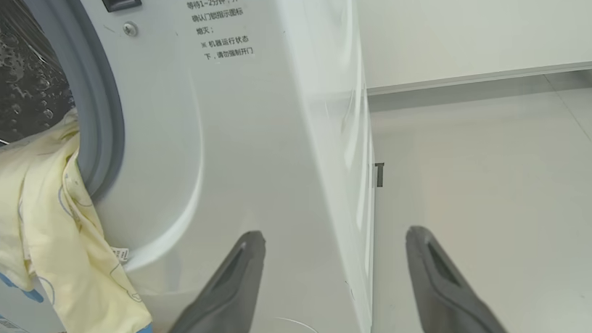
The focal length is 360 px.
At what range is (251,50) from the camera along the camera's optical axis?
0.207 meters

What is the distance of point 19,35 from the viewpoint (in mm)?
557

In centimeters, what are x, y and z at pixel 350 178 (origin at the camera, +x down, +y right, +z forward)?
(1.3, 5.8, 37.0)

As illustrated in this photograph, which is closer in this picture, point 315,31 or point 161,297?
point 315,31

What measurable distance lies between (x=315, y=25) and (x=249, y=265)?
21.7cm

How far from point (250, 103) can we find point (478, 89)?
0.838 m

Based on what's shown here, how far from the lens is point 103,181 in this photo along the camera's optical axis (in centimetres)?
32.4

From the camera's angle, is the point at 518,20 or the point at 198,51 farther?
the point at 518,20

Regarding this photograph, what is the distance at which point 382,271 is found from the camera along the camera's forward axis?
551mm

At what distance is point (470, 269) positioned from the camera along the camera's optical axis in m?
0.512

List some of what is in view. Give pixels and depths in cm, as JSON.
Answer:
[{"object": "washing machine", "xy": [279, 115], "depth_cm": 23.0}, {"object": "clothes", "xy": [46, 238], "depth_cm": 32.1}]

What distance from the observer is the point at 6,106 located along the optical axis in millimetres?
536

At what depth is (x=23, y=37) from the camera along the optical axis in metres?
0.559

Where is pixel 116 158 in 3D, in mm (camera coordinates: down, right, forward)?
(-6, -145, 307)

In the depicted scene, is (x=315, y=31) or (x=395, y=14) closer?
(x=315, y=31)

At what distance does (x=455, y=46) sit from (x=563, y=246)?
454 millimetres

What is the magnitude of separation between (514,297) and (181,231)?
0.454 m

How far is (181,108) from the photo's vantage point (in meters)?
0.260
